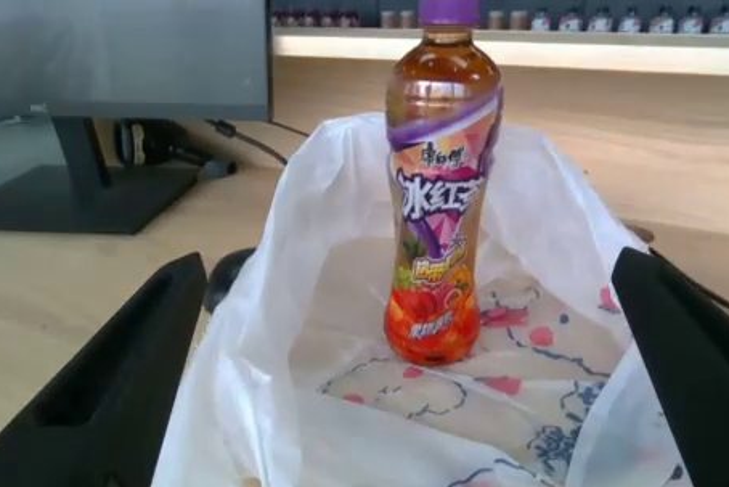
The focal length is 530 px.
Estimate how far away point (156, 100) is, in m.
0.535
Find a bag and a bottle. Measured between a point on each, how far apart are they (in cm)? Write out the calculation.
Bag: at (329, 466), depth ≈ 26.4 cm
Bottle: at (437, 192), depth ≈ 28.9 cm
Gap in the image plane ≈ 15.2 cm
Depth gap = 28.9 - 26.4 = 2.5 cm
Total distance = √(gap in the image plane² + depth gap²) = √(15.2² + 2.5²) = 15.4 cm
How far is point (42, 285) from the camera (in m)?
0.451
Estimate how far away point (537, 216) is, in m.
0.372
